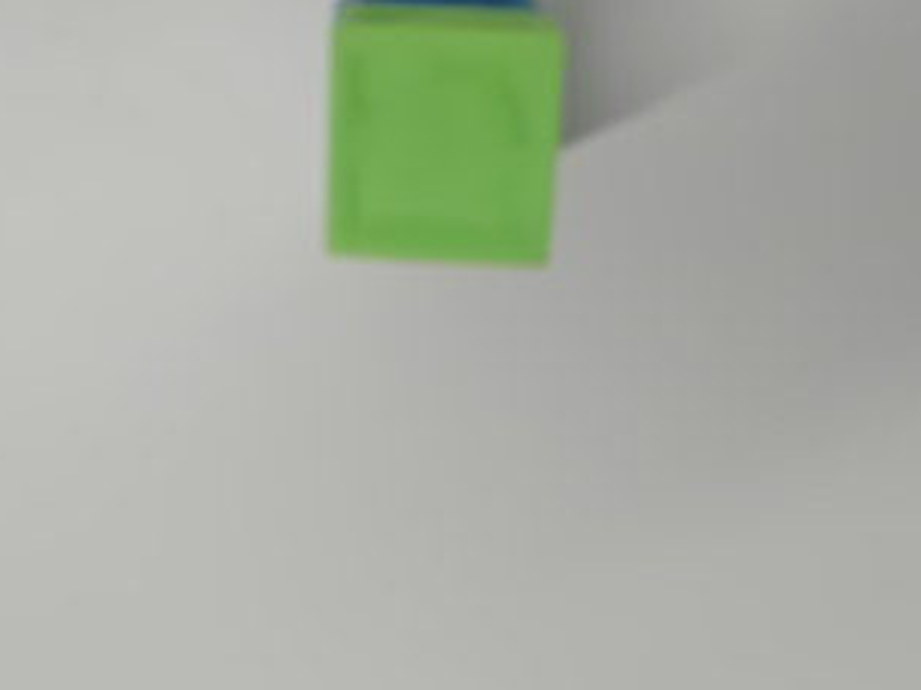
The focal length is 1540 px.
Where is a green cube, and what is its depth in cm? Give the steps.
Position in the image: (445, 110)
Edges: (333, 127), (557, 138)
Span in pixels = √((557 - 333)² + (138 - 127)²) = 224 px
Real span ≈ 5.2 cm
Depth = focal length · real span / span in pixels = 1540 · 5.2 / 224 = 35.8 cm
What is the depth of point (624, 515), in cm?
50.3
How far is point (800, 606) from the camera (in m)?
0.511
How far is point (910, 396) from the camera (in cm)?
48.8
